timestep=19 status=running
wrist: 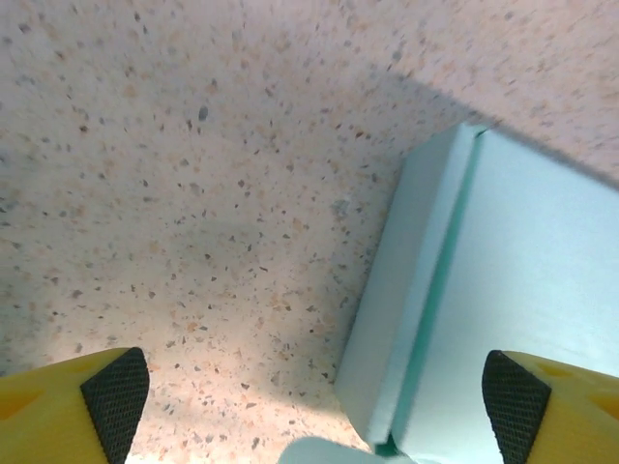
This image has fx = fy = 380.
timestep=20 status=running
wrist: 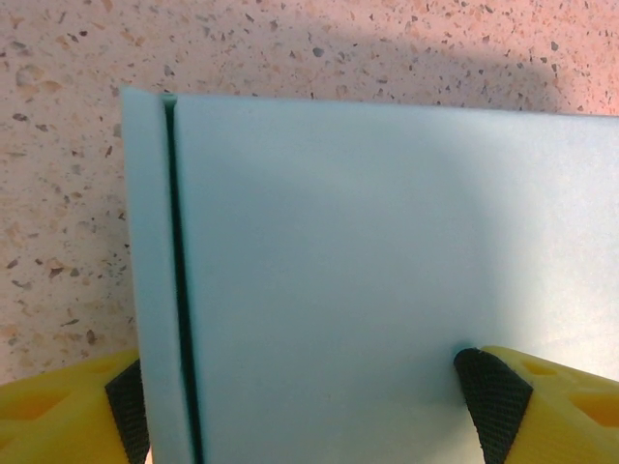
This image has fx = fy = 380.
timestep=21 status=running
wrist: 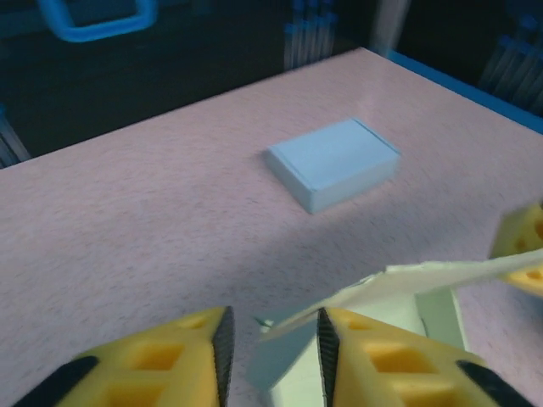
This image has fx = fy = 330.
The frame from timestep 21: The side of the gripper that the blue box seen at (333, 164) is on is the right.
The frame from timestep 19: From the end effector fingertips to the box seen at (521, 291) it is 72 millimeters.
